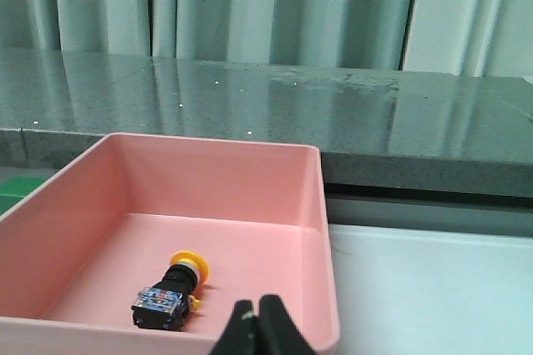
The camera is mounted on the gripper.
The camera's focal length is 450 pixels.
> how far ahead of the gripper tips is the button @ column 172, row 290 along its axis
roughly 21.6 cm
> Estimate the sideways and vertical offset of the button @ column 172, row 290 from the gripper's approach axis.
left 6.8 cm, down 11.6 cm
